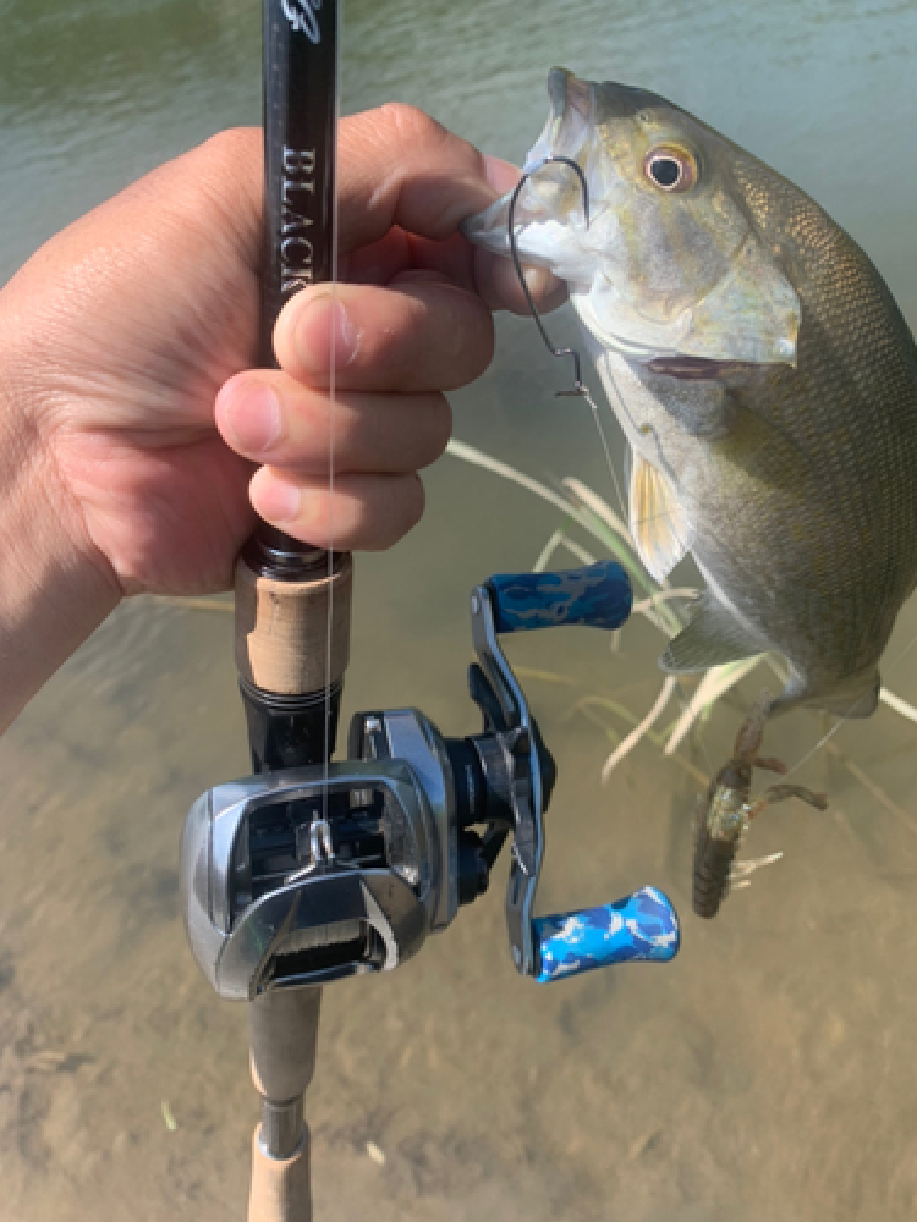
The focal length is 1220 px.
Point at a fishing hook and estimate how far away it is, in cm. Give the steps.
Location: (522, 277)
Endpoints: (539, 162), (561, 397)
Size in pixels = √((561 - 539)² + (397 - 162)²) = 236 px
Physical size ≈ 5.1 cm
Depth = focal length × physical size / size in pixels = 1220 × 5.1 / 236 = 26.4 cm
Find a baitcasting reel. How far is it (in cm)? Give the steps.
Location: (407, 832)
Endpoints: (196, 954), (627, 612)
Size in pixels = √((627 - 196)² + (954 - 612)²) = 550 px
Physical size ≈ 10.8 cm
Depth = focal length × physical size / size in pixels = 1220 × 10.8 / 550 = 24.0 cm
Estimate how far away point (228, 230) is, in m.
0.270
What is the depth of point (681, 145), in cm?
26.8
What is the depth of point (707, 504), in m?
0.298
